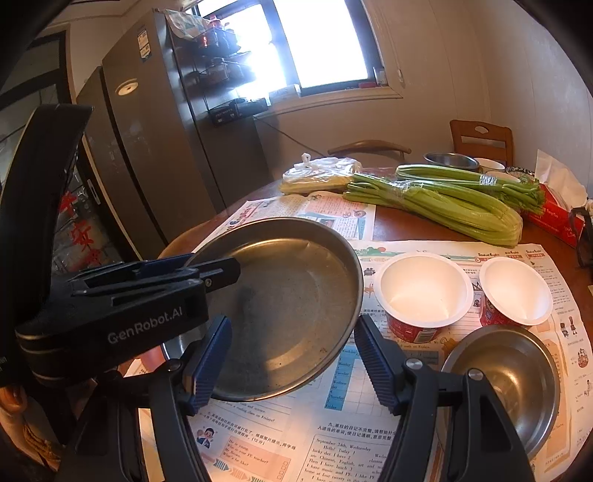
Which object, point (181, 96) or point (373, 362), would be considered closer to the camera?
point (373, 362)

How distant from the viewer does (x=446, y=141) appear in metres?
0.999

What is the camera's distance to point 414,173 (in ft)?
1.606

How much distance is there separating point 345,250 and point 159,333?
115mm

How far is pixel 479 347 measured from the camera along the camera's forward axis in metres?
0.145

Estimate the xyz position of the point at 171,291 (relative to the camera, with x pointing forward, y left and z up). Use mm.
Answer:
(75, 45, -12)

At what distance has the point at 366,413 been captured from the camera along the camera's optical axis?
162mm

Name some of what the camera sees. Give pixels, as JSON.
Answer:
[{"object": "small steel bowl", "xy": [512, 378]}]

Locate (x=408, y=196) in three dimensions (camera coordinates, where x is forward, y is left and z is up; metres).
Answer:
(0.378, -0.215, 0.118)

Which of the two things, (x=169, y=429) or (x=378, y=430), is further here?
(x=378, y=430)

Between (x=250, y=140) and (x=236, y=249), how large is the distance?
4.070 feet

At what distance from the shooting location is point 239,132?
1074 mm

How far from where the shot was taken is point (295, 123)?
1213mm

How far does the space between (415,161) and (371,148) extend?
11.33 inches

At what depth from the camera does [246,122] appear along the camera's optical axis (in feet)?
3.727

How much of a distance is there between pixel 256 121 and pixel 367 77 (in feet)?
2.488

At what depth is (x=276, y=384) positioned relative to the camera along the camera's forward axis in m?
0.107

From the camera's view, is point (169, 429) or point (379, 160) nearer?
point (169, 429)
